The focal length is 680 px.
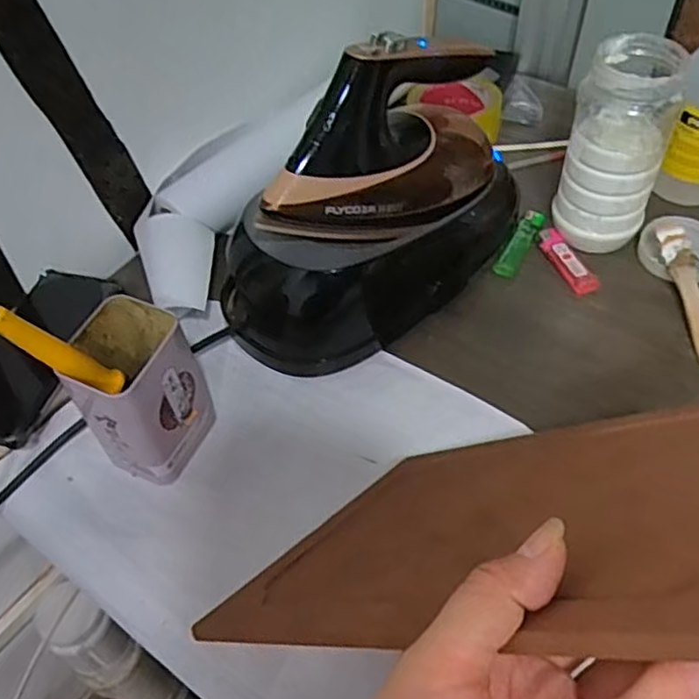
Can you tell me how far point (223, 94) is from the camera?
0.654 meters

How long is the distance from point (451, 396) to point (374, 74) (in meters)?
0.242

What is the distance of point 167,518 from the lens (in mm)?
470

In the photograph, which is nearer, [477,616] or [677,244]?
[477,616]

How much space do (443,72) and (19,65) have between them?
31.6 cm

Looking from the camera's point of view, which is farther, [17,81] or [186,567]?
[17,81]

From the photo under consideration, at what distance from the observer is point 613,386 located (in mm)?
529

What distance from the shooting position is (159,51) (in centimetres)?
58.0

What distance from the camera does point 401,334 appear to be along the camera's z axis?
21.95 inches

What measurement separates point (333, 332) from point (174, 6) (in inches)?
12.31

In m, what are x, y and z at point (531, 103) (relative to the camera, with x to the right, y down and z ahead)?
(0.201, -0.271, 0.742)

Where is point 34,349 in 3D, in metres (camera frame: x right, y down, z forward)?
(-0.181, 0.000, 0.389)

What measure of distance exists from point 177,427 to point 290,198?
178 mm

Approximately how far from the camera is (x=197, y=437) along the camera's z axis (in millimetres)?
499

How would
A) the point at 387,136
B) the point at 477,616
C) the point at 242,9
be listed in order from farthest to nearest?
1. the point at 242,9
2. the point at 387,136
3. the point at 477,616

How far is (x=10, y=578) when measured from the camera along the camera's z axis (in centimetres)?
71.3

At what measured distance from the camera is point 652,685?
6.94 inches

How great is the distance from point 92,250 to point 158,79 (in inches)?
6.49

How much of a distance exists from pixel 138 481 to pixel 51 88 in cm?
30.7

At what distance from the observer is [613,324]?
22.18 inches

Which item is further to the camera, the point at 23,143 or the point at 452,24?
the point at 452,24

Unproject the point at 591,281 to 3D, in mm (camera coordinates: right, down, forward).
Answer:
(209, -59, 581)

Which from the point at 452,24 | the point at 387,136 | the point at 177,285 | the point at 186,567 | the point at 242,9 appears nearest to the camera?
the point at 186,567
